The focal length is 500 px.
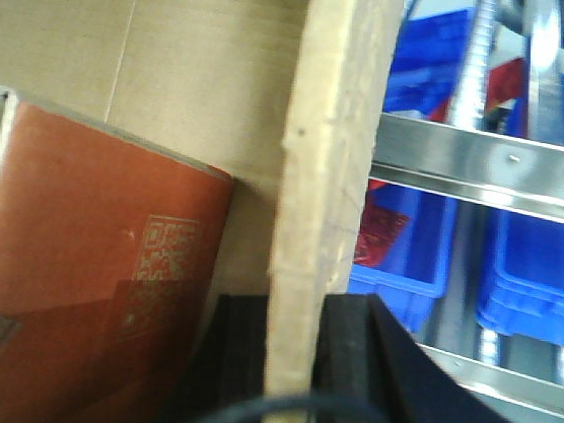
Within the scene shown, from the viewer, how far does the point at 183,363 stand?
0.707 ft

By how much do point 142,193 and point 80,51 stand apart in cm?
19.8

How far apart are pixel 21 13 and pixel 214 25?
0.404ft

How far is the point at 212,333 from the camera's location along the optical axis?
101 mm

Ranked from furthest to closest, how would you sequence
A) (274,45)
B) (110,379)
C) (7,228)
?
(274,45) → (110,379) → (7,228)

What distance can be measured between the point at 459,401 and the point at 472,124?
0.546 m

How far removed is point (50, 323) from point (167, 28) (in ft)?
0.711

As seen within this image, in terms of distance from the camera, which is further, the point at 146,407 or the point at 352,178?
the point at 146,407

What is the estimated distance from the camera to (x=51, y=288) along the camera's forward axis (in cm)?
11.1

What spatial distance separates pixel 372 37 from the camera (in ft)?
0.361

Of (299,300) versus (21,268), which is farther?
(21,268)

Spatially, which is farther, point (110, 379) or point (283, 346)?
point (110, 379)

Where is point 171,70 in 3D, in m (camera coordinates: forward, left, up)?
(0.285, 0.063, 0.081)

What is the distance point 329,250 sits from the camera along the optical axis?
96 mm

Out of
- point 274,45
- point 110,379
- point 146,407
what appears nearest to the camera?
point 110,379

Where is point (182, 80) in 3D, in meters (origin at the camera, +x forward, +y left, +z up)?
(0.284, 0.057, 0.074)

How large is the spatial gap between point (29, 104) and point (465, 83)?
0.626 metres

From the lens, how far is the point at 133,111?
0.289 metres

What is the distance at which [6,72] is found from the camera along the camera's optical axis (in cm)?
30.7

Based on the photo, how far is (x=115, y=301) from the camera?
14.1 centimetres

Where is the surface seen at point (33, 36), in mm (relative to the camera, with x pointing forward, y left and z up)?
(305, 149, 106)

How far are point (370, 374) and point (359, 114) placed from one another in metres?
0.054

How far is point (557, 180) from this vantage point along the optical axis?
0.493 meters
